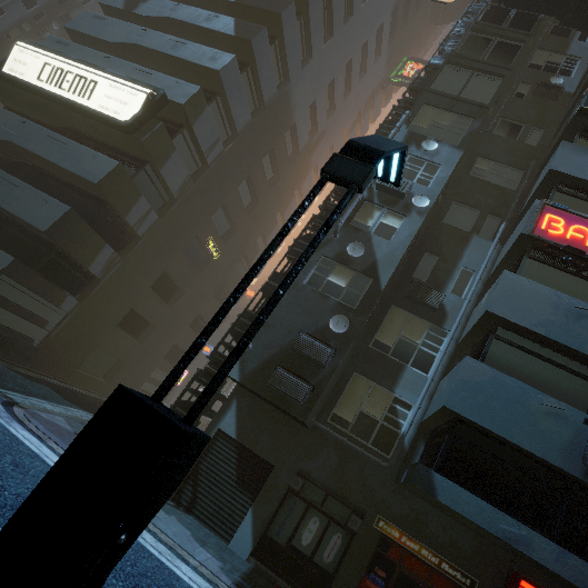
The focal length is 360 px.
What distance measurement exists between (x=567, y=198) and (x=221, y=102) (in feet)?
60.4

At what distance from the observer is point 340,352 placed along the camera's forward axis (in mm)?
10995

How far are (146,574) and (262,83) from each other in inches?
970

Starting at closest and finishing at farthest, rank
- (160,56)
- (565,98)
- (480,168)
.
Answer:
(480,168)
(565,98)
(160,56)

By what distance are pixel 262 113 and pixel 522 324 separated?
21.3 m

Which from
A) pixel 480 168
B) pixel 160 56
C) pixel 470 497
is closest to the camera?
pixel 470 497

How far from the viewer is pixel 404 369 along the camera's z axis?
471 inches

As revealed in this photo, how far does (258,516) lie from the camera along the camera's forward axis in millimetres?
10464

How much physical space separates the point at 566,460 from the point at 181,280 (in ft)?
73.1

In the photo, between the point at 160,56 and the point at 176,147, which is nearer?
the point at 176,147

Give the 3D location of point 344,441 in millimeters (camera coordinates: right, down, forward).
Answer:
(1576, 4599, 10717)

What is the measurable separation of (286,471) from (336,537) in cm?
236

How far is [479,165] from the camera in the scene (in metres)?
16.0

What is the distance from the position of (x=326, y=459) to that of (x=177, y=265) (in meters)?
16.7

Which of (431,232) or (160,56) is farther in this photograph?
(160,56)

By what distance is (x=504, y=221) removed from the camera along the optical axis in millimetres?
13820

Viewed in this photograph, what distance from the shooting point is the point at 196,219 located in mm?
23180

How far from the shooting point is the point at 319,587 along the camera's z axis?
9.71 m

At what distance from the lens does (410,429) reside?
36.1ft

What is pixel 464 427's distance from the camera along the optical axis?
8479mm

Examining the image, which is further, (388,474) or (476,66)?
(476,66)

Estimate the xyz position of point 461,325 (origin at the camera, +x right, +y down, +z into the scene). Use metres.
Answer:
(6.10, 1.15, 12.44)

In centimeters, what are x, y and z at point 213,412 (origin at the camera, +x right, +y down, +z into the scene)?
(-311, 473, 1405)
